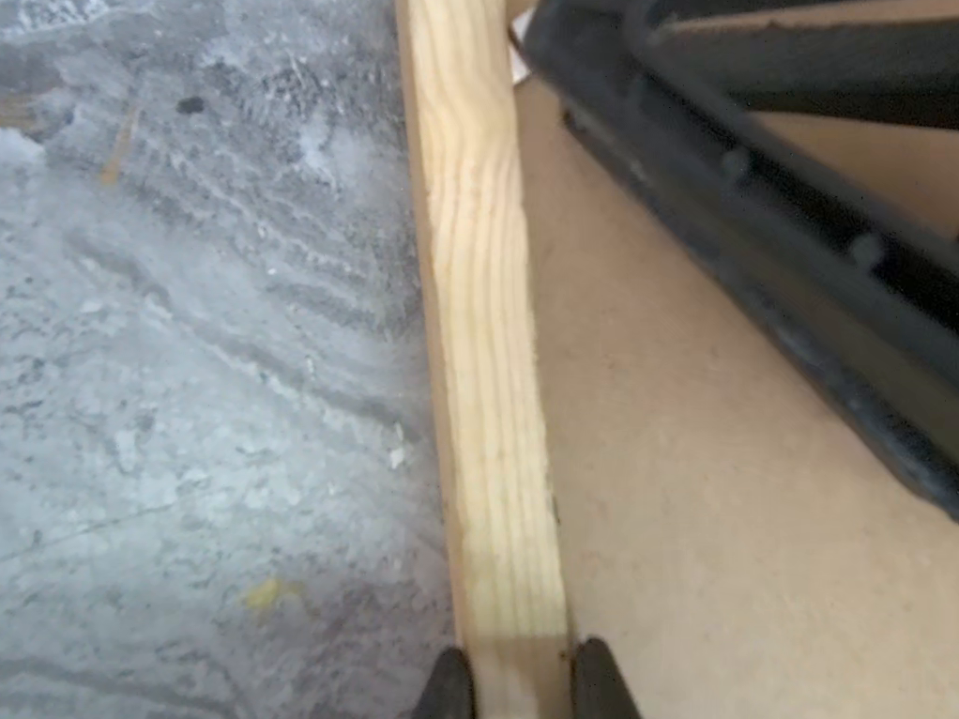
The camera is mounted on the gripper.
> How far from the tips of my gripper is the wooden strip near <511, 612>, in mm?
14
